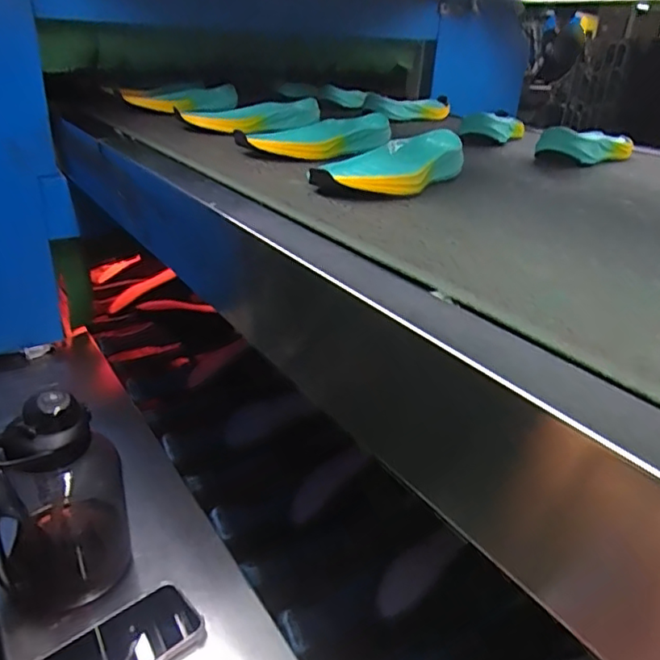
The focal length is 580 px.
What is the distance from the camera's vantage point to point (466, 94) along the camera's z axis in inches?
54.84

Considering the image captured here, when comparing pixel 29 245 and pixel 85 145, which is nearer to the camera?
pixel 85 145

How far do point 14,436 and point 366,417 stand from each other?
1.273 feet

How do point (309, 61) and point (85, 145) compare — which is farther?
point (309, 61)

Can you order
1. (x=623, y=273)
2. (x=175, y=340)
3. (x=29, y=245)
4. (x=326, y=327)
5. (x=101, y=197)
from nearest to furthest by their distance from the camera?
(x=623, y=273) → (x=326, y=327) → (x=101, y=197) → (x=29, y=245) → (x=175, y=340)

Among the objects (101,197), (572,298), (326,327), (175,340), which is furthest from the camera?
(175,340)

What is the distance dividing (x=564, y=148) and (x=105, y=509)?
0.74 m

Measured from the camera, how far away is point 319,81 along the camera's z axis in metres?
1.27

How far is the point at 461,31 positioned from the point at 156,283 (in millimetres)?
918

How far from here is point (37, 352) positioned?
105.5 centimetres

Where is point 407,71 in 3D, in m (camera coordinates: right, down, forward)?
(0.187, -0.620, 1.381)

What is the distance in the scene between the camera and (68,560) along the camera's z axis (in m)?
0.64

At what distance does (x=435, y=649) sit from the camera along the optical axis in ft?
2.09

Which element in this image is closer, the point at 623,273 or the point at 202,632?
the point at 623,273

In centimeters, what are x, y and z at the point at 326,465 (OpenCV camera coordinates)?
(-0.5, 20.2, 85.8)

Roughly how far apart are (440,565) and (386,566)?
66 millimetres

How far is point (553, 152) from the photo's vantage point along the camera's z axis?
78.4cm

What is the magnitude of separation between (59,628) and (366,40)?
1.19 metres

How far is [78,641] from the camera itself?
56.5 centimetres

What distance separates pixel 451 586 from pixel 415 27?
1152 mm

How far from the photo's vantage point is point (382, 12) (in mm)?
1194

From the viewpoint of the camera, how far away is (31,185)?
37.98 inches

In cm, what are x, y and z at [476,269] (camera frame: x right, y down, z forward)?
(10.1, -4.1, 39.8)
